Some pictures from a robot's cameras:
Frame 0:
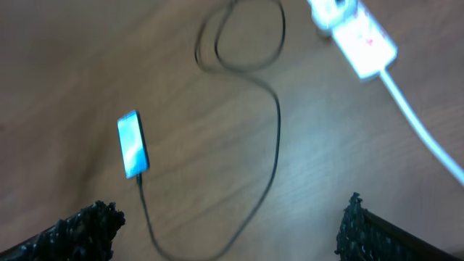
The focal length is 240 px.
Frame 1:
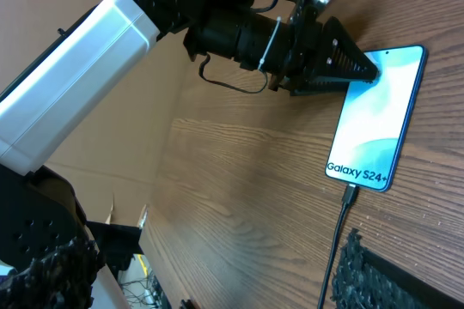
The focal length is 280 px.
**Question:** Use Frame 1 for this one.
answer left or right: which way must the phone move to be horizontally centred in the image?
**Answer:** left

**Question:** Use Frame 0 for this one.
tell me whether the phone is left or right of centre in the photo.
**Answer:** left

